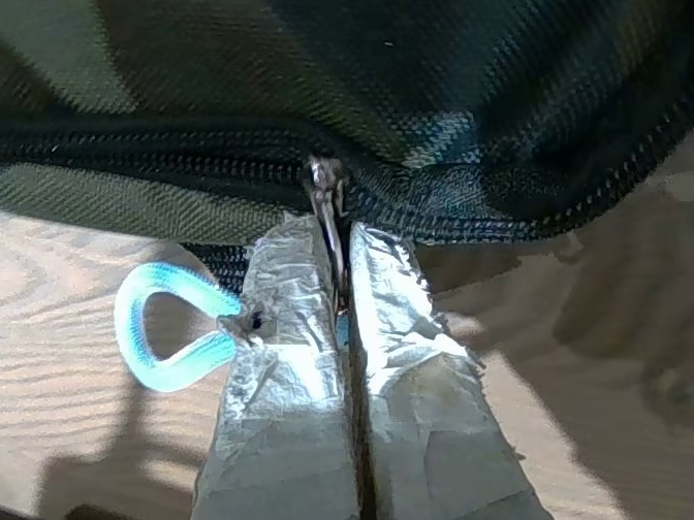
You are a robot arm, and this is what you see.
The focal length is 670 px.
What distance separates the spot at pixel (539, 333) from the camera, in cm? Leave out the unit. 28.1
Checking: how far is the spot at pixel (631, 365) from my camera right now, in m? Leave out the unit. 0.279
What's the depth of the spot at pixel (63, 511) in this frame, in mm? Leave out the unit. 362
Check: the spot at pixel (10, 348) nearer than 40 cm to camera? Yes.
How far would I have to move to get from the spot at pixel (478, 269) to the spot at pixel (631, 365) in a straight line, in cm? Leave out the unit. 7.2
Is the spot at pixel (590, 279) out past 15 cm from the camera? Yes.
